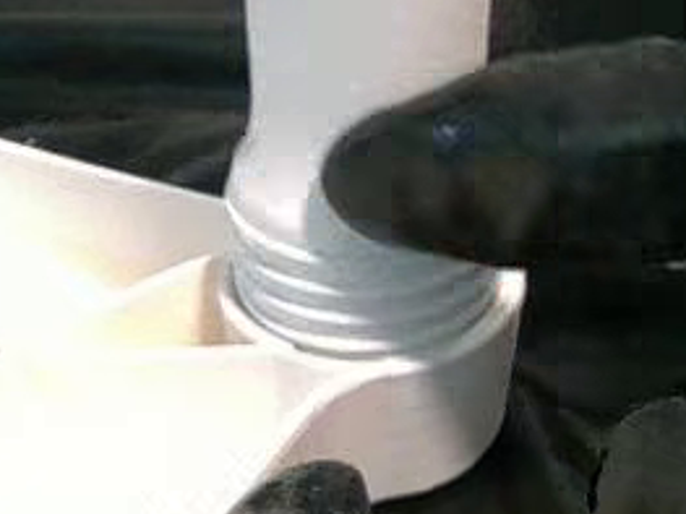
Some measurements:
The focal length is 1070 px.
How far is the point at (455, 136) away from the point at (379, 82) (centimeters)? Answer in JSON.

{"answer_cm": 1.4}

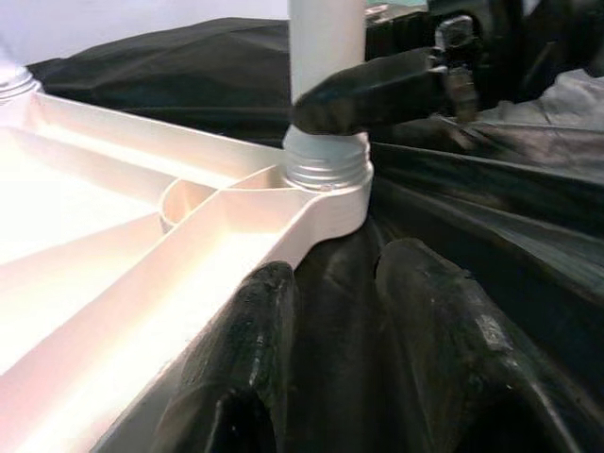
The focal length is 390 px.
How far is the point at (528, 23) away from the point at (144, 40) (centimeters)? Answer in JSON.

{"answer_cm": 41.9}

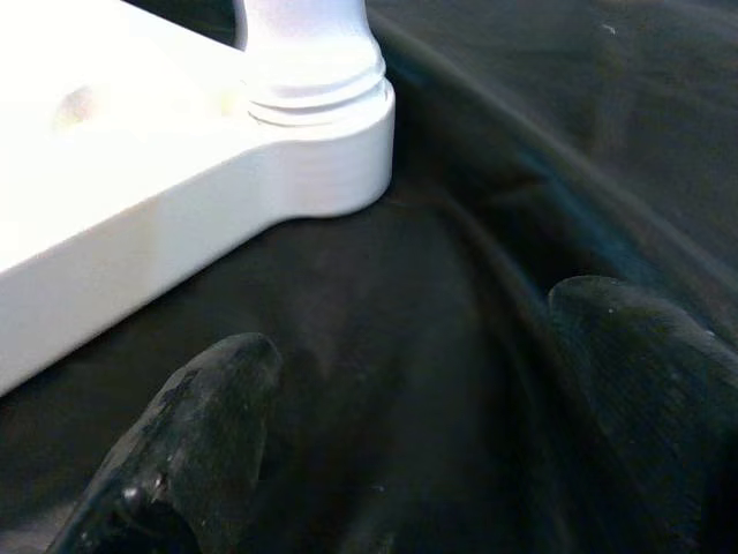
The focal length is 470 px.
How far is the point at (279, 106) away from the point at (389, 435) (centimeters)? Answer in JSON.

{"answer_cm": 9.7}

